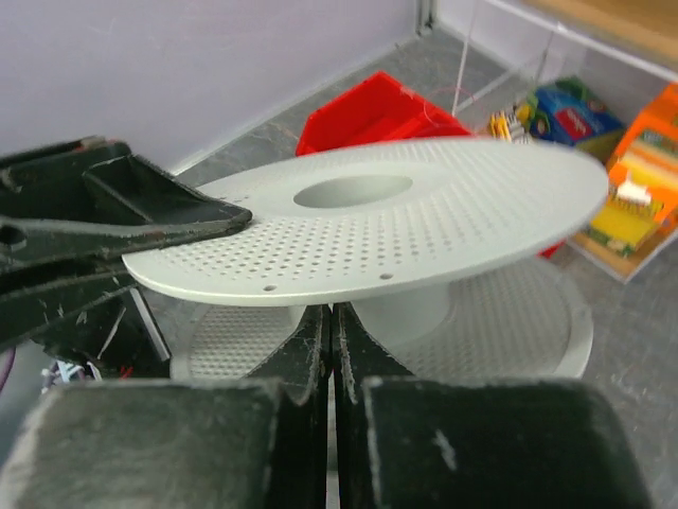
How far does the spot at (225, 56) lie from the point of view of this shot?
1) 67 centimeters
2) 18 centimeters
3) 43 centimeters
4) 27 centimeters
1

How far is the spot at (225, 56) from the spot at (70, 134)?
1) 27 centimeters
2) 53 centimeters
1

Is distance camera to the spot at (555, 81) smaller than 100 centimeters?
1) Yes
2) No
1

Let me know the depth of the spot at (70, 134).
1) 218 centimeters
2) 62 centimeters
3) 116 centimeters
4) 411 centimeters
2

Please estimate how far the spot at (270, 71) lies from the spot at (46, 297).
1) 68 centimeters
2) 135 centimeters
1

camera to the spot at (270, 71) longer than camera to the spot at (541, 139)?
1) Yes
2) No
1

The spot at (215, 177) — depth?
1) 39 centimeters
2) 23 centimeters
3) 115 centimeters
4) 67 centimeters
4

